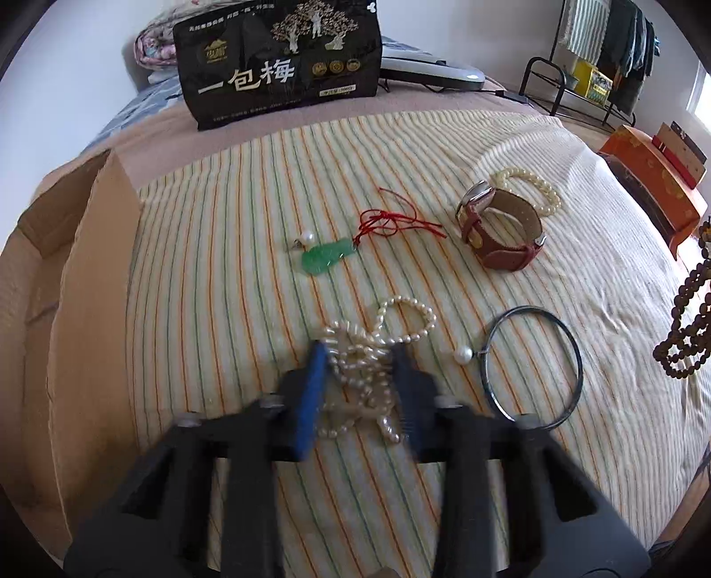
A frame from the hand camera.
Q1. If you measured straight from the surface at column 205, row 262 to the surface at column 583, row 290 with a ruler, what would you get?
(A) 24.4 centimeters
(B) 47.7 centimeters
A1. (A)

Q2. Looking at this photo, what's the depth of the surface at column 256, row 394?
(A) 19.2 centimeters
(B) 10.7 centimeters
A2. (B)

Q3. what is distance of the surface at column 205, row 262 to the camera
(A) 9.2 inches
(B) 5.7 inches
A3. (B)

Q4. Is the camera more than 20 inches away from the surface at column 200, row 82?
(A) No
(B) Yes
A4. (A)

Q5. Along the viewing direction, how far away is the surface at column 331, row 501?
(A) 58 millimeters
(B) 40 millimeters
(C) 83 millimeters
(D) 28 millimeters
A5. (C)

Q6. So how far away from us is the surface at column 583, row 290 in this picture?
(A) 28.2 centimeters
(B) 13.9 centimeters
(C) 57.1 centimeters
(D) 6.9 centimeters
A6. (B)

